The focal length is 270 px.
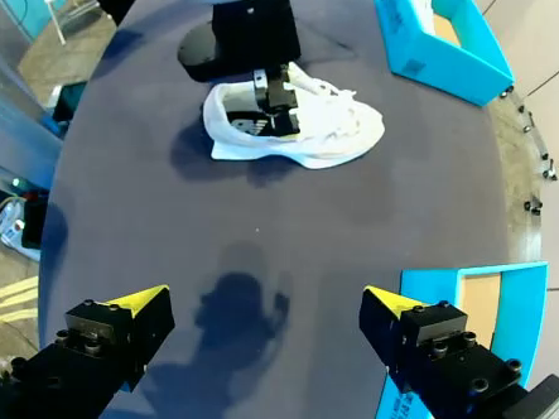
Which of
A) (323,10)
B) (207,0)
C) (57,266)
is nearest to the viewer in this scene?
(207,0)

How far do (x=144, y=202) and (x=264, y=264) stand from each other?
0.212 meters

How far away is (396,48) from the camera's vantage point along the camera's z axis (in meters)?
0.455

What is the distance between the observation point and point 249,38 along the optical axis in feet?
0.586

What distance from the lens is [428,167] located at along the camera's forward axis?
454mm

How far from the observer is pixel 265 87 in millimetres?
225

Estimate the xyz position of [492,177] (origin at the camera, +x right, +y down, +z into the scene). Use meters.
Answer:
(0.505, -0.066, 0.476)

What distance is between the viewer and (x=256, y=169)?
16.27 inches

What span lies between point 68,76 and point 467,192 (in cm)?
210.7

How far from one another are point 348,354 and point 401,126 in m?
0.422

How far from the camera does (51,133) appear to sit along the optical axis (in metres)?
0.571

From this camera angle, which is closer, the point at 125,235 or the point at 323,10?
the point at 125,235

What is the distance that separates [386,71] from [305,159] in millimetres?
305

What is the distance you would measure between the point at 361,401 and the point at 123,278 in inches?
17.81

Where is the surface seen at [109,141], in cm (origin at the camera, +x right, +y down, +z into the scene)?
(-30.2, -11.7, 39.1)

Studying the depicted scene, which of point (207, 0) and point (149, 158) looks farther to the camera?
point (149, 158)

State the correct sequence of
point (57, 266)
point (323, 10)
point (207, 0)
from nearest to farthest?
point (207, 0)
point (57, 266)
point (323, 10)

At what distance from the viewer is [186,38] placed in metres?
0.213

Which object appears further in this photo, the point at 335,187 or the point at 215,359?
the point at 335,187

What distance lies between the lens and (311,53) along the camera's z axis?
1.544 feet

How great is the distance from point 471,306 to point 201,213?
0.551 metres

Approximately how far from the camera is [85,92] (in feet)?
1.317

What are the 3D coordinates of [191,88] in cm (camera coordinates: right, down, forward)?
(-15.9, -21.7, 42.7)
